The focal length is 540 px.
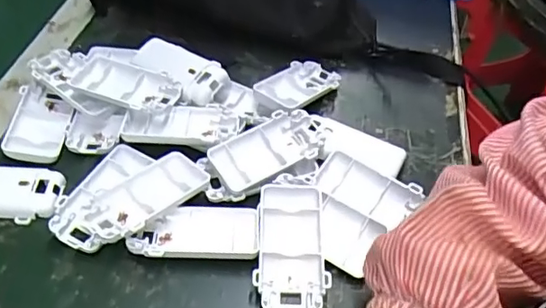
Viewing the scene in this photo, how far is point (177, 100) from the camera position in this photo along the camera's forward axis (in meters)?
0.462

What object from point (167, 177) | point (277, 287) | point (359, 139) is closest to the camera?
point (277, 287)

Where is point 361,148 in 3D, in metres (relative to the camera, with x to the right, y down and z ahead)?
(0.075, -0.005, 0.453)

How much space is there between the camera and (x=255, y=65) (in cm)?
55.4

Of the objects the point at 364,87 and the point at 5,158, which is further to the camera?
the point at 364,87

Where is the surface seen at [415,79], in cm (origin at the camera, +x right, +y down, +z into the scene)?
(14.7, -7.7, 55.7)

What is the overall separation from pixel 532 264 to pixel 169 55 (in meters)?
0.340

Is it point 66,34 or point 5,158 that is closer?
point 5,158

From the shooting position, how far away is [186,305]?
0.361m

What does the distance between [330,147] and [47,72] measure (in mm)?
266

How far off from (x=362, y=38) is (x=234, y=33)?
134 mm

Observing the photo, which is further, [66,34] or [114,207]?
[66,34]

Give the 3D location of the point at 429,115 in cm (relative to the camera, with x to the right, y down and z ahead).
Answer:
(15.1, -3.7, 52.1)

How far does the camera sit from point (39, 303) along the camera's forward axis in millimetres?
354

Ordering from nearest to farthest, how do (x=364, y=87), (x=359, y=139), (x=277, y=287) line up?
(x=277, y=287) < (x=359, y=139) < (x=364, y=87)

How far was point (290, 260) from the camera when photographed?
1.243 ft

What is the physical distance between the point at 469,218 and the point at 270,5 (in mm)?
321

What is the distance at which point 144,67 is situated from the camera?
47.8cm

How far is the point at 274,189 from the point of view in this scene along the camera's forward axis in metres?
0.402

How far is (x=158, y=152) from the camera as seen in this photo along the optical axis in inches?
17.14

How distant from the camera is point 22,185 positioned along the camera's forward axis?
40.2 cm

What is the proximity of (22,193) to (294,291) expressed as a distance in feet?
0.709

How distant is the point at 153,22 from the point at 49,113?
0.170 meters
